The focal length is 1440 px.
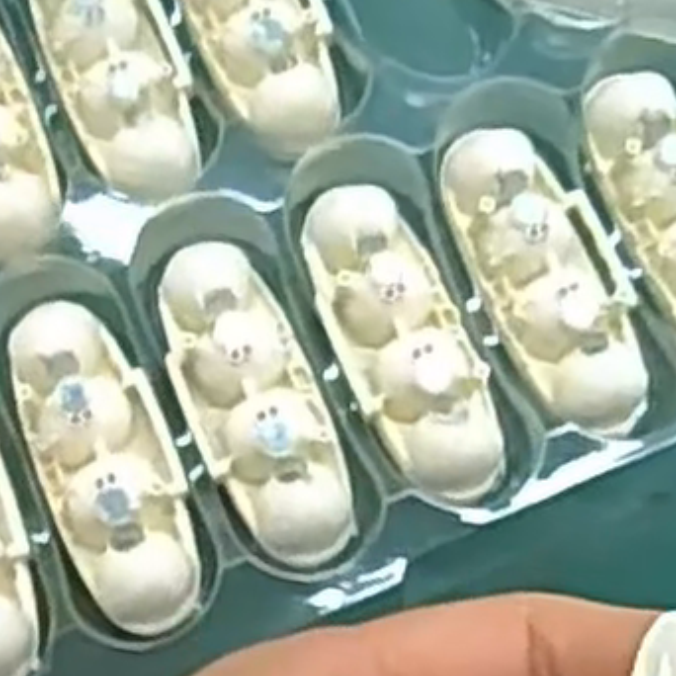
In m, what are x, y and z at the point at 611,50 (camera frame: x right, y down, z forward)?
(0.057, -0.060, 0.301)

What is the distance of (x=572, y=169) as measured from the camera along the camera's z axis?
11.44 inches

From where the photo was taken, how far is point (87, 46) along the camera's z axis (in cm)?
28.7

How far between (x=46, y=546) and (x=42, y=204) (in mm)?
66

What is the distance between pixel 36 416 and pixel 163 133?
61 mm

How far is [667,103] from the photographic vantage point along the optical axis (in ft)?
0.94

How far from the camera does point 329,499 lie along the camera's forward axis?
0.27 meters

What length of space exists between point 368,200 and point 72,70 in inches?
2.64

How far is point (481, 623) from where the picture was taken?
0.22 m

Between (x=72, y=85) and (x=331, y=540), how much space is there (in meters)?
0.10

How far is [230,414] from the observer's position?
0.27 m

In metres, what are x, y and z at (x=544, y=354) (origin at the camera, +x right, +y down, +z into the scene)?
(0.040, 0.003, 0.281)

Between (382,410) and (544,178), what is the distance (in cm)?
5.8

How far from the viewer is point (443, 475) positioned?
275mm

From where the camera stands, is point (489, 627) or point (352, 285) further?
point (352, 285)

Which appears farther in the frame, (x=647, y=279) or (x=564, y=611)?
(x=647, y=279)

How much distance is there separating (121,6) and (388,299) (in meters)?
0.08

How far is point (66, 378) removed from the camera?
0.27 m

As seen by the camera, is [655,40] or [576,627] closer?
[576,627]

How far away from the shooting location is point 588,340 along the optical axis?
0.27 m

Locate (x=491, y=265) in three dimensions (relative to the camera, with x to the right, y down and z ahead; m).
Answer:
(0.030, -0.014, 0.284)
